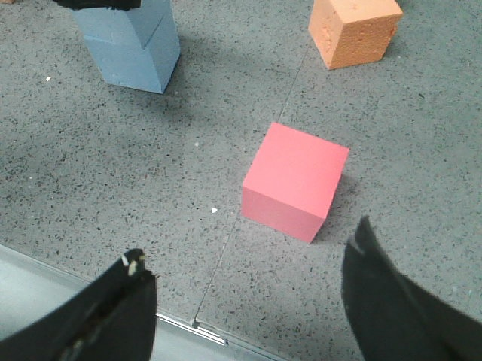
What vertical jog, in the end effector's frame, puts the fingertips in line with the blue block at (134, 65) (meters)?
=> 0.042 m up
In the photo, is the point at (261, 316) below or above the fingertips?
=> below
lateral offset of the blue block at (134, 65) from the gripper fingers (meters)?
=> 0.100 m to the left
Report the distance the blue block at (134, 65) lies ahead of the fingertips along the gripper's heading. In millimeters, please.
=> 255 mm
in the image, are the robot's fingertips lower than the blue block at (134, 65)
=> yes
